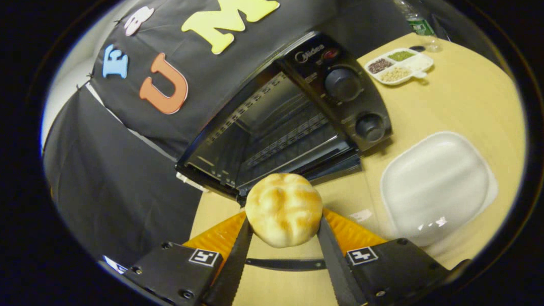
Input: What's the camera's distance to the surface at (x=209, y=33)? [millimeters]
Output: 442mm.
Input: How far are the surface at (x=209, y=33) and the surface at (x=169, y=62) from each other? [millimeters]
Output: 244mm.
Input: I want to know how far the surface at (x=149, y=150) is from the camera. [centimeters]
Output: 67cm.
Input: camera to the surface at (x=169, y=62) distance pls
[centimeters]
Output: 52cm.
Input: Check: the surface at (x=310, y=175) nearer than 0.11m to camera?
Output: No.
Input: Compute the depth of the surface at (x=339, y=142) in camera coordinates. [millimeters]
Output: 230mm.
